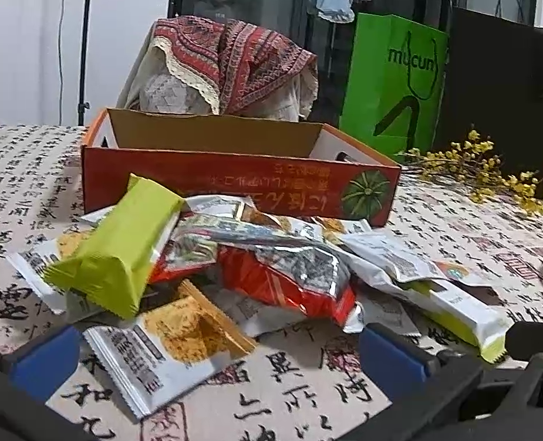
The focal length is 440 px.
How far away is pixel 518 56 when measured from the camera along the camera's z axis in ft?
2.301

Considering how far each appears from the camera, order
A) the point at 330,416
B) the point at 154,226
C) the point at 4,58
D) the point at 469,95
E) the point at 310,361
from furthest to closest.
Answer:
the point at 4,58 → the point at 469,95 → the point at 154,226 → the point at 310,361 → the point at 330,416

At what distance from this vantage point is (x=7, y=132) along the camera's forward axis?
65.6 cm

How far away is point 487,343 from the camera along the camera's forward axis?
0.273 m

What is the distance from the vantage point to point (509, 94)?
727mm

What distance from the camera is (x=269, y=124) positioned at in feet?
2.074

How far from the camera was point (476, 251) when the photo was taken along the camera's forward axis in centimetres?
46.1

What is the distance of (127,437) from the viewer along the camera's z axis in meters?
0.179

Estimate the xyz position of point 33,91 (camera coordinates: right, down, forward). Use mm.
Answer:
(-1019, -569, 1647)

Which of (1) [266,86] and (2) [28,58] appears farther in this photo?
(2) [28,58]

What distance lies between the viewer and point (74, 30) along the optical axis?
1592mm

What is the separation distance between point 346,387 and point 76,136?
0.619m

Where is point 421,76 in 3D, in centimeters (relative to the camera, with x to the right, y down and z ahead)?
(28.3, -26.5, 75.5)

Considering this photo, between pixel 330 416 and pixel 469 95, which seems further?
pixel 469 95

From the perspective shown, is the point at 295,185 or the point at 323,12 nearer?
the point at 295,185

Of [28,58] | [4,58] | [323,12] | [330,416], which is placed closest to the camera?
[330,416]

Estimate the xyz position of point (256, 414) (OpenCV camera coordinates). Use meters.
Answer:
(-0.006, 0.100, 0.211)

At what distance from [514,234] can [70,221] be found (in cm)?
55.2

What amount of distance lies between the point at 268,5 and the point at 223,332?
2166mm

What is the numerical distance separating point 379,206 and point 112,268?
321 millimetres

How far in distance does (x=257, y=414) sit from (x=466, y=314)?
169 millimetres

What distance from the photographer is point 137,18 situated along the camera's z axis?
1.751 meters

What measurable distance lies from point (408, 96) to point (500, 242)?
363 millimetres
